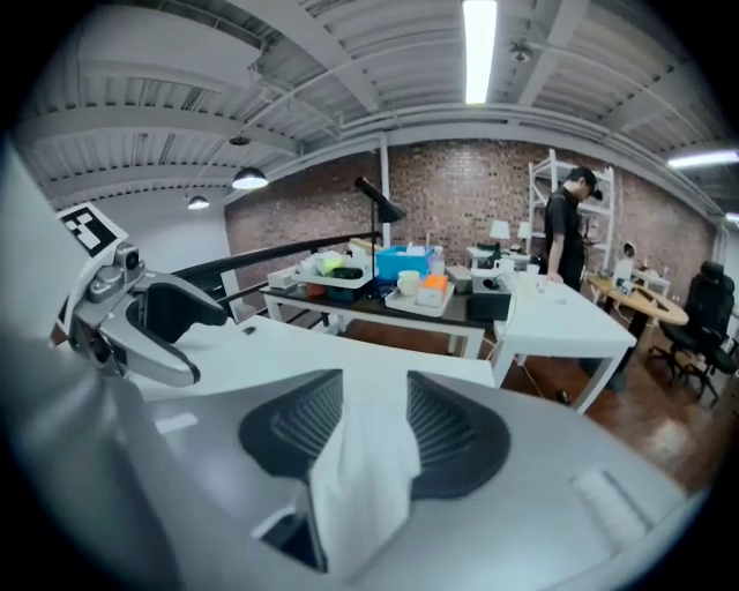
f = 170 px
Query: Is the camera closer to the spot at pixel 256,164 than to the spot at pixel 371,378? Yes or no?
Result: no
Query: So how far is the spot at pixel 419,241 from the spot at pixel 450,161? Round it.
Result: I'd say 131 cm.
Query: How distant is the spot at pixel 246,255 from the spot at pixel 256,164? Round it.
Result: My estimate is 434 cm.
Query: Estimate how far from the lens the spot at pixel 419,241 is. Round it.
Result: It's about 261 cm away.
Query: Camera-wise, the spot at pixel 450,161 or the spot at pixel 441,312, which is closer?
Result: Going with the spot at pixel 441,312.
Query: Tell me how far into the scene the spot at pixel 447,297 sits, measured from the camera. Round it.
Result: 63 cm or so.
